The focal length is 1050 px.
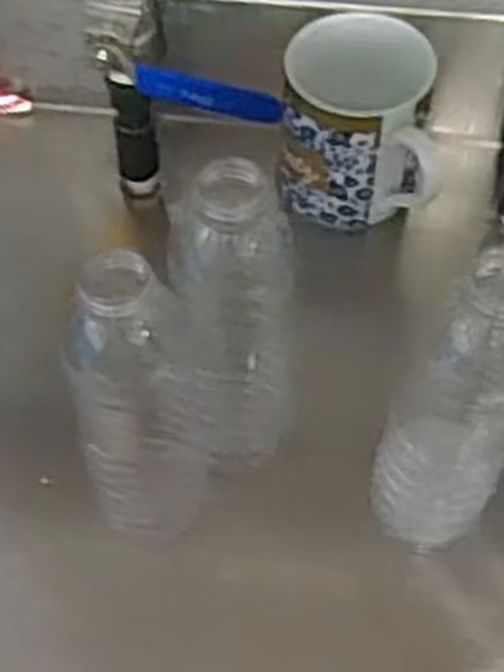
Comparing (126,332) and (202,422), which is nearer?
(126,332)

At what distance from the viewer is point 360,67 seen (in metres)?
0.648

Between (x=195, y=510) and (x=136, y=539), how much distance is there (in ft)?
0.121

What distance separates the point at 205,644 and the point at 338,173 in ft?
0.982

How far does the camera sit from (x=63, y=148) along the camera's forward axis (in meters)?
0.761

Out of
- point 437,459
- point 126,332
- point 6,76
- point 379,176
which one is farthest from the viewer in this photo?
point 6,76

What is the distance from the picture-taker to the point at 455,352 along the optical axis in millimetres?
451

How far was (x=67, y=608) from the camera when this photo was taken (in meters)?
0.550

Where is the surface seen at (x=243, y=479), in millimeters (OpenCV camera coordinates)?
(-5, 82, 589)

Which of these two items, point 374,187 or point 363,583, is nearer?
point 363,583

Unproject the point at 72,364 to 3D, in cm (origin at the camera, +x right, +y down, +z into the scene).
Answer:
(-7.8, 1.3, 45.1)

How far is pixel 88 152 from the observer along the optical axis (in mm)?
757

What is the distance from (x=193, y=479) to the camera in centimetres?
58.0

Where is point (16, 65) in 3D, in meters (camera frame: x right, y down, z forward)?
(-0.167, -0.190, 0.763)

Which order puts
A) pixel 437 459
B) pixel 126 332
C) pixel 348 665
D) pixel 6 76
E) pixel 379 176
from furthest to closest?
pixel 6 76
pixel 379 176
pixel 348 665
pixel 437 459
pixel 126 332

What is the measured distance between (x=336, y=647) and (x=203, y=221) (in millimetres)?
263

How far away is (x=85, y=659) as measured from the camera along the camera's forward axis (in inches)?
21.28

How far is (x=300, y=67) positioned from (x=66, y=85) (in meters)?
0.197

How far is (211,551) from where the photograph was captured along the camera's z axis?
57.8cm

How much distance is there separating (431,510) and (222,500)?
11.6 centimetres

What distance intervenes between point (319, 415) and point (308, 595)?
10.2 centimetres

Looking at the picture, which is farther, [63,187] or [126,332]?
[63,187]

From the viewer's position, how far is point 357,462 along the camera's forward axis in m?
0.604
